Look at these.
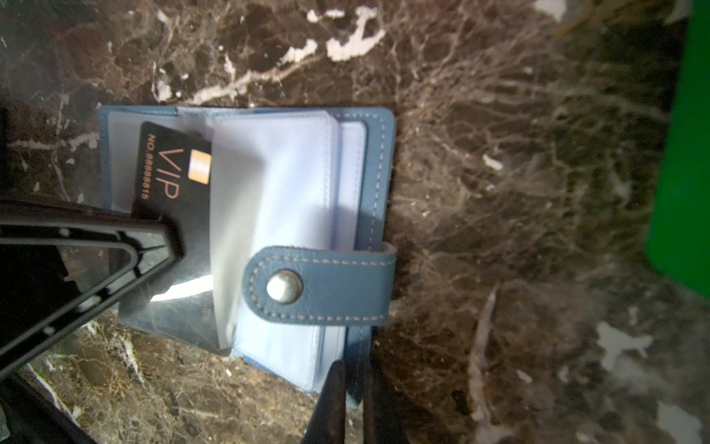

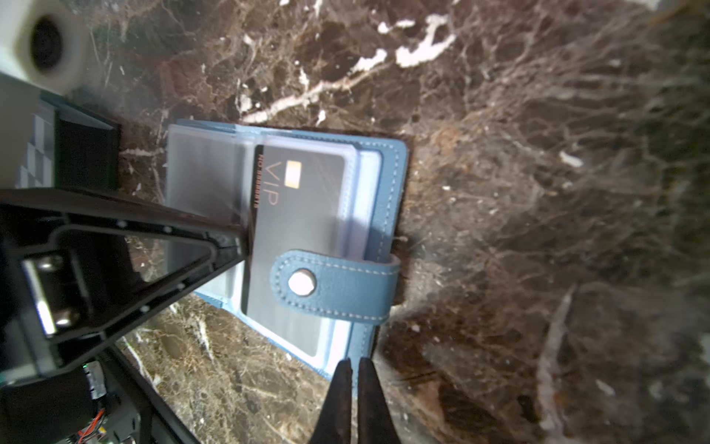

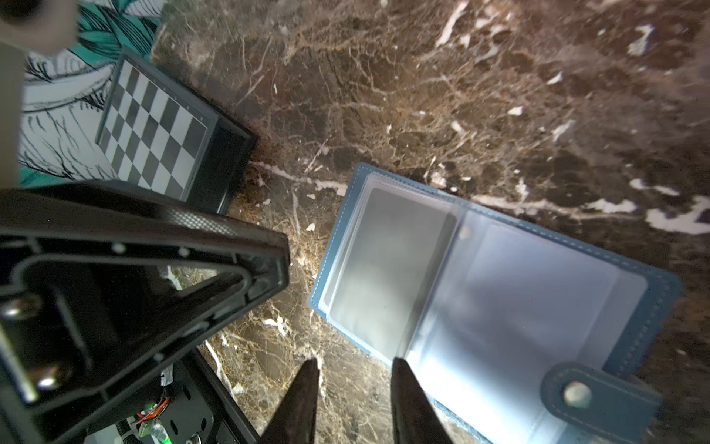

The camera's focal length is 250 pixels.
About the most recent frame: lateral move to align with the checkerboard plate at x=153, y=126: Left: 203 mm
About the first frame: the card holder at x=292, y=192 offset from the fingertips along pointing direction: 23 mm
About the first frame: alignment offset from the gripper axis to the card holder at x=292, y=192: Left: 20 mm / up: 59 mm
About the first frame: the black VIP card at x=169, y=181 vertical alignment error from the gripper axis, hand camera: Up: 58 mm
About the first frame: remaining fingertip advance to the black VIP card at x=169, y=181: 40 mm
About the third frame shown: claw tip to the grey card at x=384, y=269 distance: 68 mm
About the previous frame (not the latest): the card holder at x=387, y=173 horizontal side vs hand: Right
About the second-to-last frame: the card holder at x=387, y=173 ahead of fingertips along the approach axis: 32 mm
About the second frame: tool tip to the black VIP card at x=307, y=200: 68 mm
